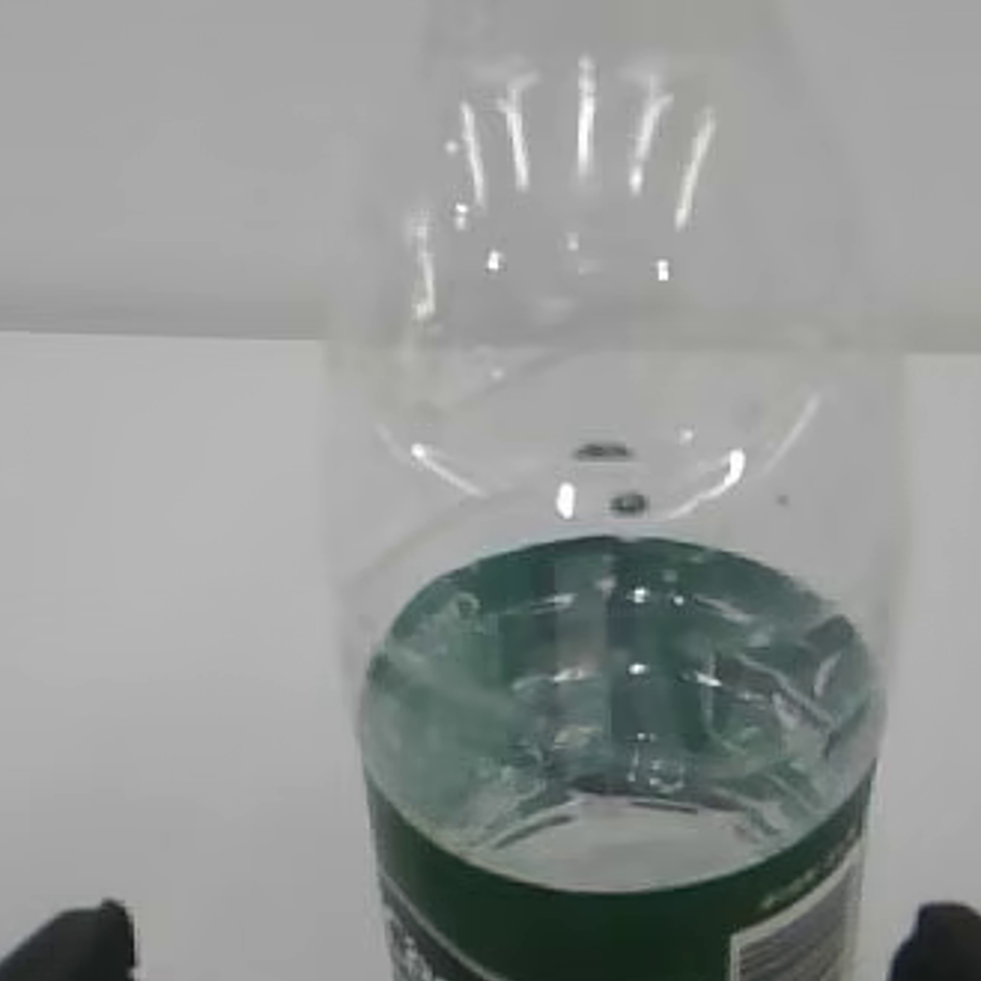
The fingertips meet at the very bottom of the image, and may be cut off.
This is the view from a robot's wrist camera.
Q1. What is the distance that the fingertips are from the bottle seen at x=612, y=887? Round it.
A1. roughly 2 cm

